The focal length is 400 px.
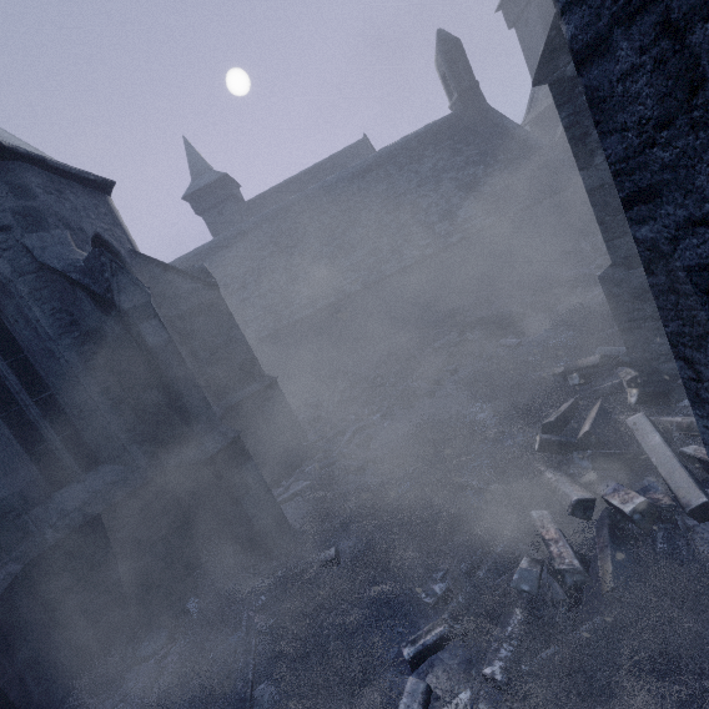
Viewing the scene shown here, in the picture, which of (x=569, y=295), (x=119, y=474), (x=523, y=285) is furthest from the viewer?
(x=523, y=285)

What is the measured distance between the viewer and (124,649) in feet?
18.3

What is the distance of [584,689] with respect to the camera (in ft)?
9.48

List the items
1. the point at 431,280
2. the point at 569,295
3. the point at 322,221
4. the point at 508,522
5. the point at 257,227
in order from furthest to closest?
1. the point at 257,227
2. the point at 322,221
3. the point at 431,280
4. the point at 569,295
5. the point at 508,522

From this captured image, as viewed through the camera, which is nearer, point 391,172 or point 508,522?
point 508,522

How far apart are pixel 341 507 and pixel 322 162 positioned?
3410 centimetres

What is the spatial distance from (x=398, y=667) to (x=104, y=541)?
4.46 meters

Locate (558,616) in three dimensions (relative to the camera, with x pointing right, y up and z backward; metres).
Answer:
(1.75, -2.24, -3.41)

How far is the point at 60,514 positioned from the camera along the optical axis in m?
5.71

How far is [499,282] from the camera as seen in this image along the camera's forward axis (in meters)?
17.6

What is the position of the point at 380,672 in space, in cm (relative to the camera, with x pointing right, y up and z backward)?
(25, -301, -380)

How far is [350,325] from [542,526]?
15.0 metres

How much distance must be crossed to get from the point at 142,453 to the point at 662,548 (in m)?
6.64

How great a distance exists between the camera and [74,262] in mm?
5882

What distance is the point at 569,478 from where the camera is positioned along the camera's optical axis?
15.7 ft

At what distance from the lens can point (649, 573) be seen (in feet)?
11.0

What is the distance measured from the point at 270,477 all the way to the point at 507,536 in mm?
6129

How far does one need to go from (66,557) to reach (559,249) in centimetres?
1982

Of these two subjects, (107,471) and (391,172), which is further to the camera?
(391,172)

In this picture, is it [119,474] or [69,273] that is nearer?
[69,273]

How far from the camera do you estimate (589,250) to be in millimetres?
14596

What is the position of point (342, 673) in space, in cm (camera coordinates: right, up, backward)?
(-12, -321, -404)

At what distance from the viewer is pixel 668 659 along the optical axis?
300cm
